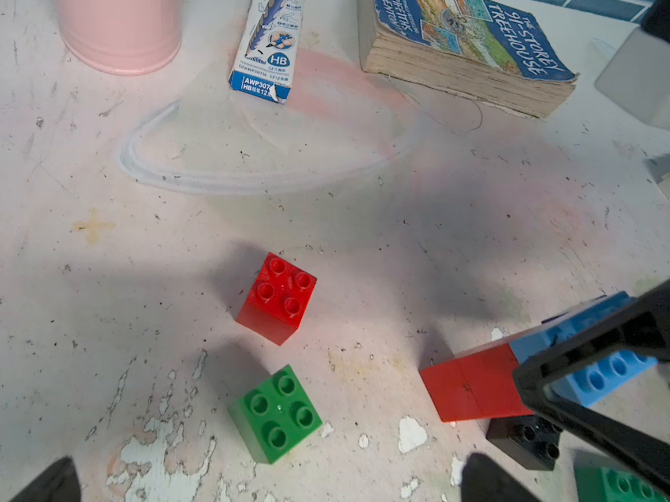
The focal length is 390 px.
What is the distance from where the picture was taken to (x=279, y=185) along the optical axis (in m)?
0.289

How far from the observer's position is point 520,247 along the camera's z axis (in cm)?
35.1

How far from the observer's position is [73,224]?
22.2 centimetres

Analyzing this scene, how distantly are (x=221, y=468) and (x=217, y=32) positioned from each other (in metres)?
0.319

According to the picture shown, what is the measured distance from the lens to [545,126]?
43.7 cm

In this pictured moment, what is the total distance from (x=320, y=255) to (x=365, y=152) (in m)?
0.103

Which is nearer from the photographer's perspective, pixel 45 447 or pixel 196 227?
pixel 45 447

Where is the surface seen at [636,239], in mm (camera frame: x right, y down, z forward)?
(270, -11, 410)

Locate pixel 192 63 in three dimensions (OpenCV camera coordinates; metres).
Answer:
(-0.119, -0.146, 0.304)

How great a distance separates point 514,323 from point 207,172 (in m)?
0.250

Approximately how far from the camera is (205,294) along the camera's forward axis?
0.237 meters

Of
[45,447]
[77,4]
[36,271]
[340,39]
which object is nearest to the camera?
[45,447]

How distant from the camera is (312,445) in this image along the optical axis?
0.229m

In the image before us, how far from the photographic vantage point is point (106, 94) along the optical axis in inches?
10.45

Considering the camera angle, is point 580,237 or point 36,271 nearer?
point 36,271

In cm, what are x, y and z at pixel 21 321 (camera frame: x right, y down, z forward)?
(-17.5, 3.7, 19.3)

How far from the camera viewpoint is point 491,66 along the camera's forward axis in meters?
0.380

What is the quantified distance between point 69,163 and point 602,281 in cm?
42.8

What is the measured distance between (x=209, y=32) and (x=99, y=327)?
25.3 cm

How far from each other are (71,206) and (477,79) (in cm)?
36.3

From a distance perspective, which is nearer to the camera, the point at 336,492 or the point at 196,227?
the point at 336,492

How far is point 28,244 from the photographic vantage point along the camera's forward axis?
0.208 meters

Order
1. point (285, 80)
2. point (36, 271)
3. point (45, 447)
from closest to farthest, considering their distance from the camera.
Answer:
point (45, 447), point (36, 271), point (285, 80)
